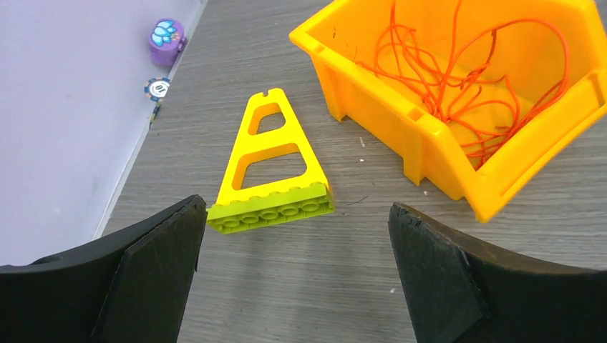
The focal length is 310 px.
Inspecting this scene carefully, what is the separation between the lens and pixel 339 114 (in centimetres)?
26.6

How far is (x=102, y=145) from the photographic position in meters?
0.372

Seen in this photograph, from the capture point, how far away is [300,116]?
11.58 inches

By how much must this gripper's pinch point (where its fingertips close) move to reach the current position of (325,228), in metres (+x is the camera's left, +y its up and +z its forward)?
(-0.019, -0.024, 0.082)

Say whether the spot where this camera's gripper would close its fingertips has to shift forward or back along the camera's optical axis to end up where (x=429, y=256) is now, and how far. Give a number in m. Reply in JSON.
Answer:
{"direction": "back", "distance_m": 0.046}

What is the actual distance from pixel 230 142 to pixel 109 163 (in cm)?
18.4

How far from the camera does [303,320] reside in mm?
204

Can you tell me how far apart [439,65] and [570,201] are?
0.145 metres

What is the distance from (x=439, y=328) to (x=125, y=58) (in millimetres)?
461

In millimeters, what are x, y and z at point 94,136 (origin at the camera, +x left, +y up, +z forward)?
(247, 43, 362)

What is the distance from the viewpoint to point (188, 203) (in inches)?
5.31

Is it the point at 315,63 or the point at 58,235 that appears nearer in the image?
the point at 315,63

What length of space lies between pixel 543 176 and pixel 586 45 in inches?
3.19

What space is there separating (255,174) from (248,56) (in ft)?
0.544

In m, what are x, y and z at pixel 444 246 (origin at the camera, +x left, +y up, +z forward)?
(-0.043, -0.023, 0.093)

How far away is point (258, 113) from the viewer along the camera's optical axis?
0.981 ft

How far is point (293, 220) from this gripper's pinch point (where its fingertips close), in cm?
9.5

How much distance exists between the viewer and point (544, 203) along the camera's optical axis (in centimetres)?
19.6

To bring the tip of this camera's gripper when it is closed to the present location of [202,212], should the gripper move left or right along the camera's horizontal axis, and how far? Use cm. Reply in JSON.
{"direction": "left", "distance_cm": 4.4}

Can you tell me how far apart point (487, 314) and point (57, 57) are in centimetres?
42.6

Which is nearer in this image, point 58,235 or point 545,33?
point 545,33

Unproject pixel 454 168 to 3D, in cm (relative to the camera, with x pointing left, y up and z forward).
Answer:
(-8.0, 0.2, 16.3)

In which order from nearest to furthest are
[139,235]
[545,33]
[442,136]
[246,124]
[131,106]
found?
[139,235] < [442,136] < [545,33] < [246,124] < [131,106]

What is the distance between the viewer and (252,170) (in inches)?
10.94

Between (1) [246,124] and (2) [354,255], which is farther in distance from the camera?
(1) [246,124]

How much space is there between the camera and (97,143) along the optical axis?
36.7 cm

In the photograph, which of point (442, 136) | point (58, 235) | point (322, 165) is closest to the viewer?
point (442, 136)
